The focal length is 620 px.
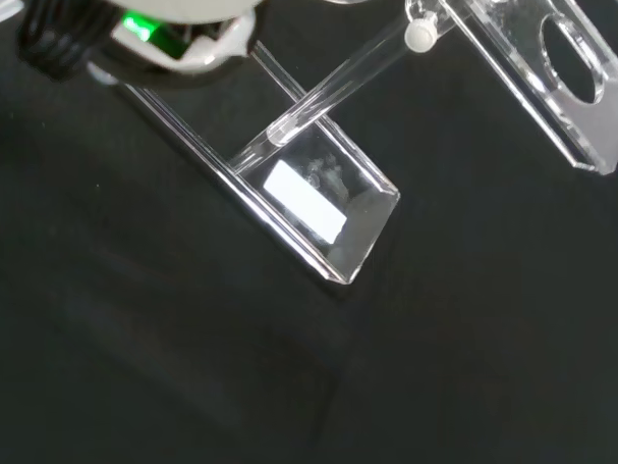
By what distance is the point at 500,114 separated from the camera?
1.881ft

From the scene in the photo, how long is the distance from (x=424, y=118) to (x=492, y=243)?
117mm

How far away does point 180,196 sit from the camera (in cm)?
36.0

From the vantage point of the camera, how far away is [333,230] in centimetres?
41.8

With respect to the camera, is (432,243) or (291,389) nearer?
(291,389)

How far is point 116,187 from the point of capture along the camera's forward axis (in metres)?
0.339

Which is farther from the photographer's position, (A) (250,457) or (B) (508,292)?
(B) (508,292)

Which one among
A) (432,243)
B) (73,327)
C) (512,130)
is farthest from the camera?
(512,130)

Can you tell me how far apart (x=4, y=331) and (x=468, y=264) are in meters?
0.335

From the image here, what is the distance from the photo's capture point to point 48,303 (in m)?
0.303

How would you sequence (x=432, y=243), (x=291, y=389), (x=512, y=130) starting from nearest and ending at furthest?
1. (x=291, y=389)
2. (x=432, y=243)
3. (x=512, y=130)

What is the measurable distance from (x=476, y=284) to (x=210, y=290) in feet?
0.764

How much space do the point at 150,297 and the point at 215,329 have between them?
4.2 centimetres

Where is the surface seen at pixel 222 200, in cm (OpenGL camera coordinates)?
(-5.2, 1.9, -37.6)

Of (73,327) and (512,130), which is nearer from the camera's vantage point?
(73,327)

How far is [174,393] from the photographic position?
327mm

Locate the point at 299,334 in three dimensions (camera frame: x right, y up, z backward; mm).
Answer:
(-6, -63, -382)

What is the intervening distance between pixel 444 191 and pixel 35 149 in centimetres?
30.6

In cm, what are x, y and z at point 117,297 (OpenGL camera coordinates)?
(-9.9, -3.4, -32.3)

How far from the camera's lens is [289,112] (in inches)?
14.94

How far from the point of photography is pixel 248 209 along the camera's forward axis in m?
0.385

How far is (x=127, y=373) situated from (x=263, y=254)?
0.356 feet

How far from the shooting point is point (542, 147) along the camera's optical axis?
0.601m
